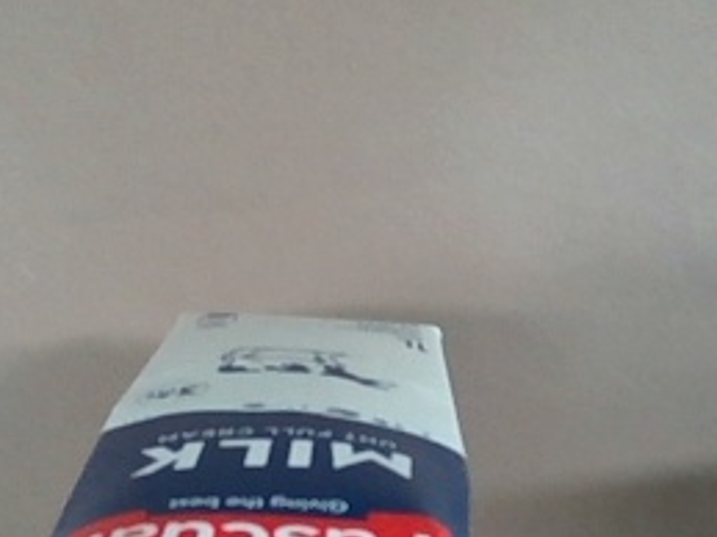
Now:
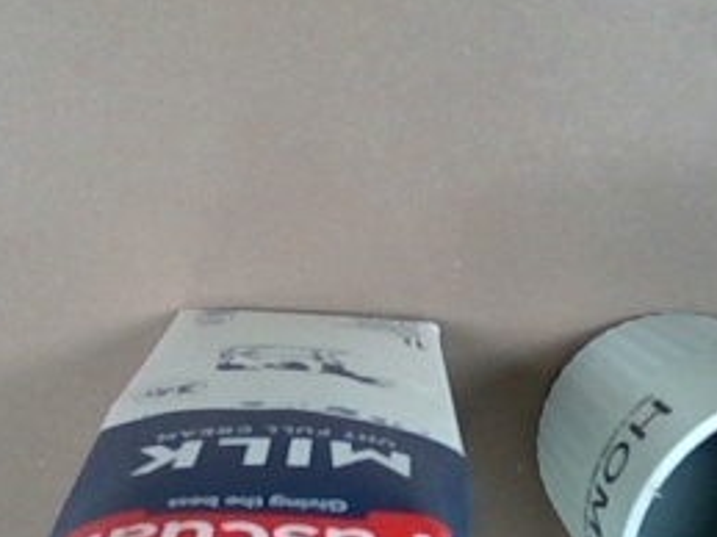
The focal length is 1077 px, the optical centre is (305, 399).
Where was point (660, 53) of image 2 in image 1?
out of view
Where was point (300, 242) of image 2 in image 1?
[593, 469]
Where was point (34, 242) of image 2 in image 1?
hidden
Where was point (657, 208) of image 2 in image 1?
out of view
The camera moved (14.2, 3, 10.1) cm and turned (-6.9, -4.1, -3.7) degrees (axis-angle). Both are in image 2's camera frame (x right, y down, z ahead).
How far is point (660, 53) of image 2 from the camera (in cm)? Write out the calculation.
Match in image 1: out of view, so can't triangulate
Estimated depth ~ 29.4 cm
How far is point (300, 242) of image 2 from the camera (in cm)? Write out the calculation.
Match in image 1: (593, 469)
Lens distortion: small
Corrected for the turn = (593, 469) rotated by (6.9, 4.1, 3.7) degrees = (676, 361)
Parallax in x = 676 - 300 = 376 px
Pixels from centre = 676 - 305 = 371 px
Depth = (focal length * move right - pixels from centre * move ahead) / parallax = (1077 * 14.2 - 371 * 10.1) / 376 = (15293.4 - 3747.1) / 376 = 11546.3 / 376 = 30.7 cm
